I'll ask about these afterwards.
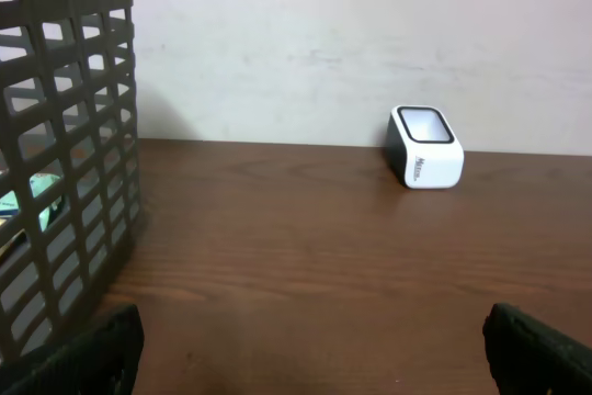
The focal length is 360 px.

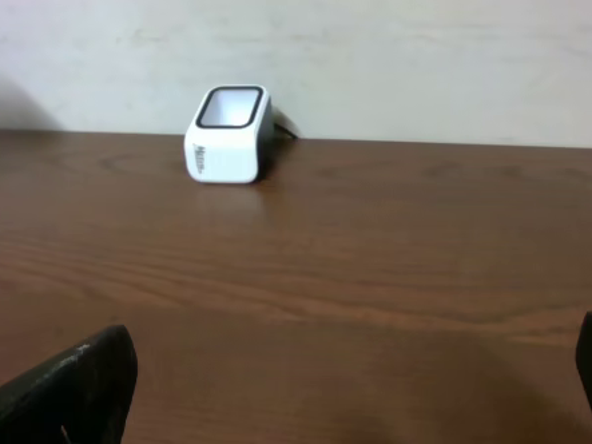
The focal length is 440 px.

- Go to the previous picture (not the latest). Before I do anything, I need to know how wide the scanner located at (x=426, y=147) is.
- 4.7 in.
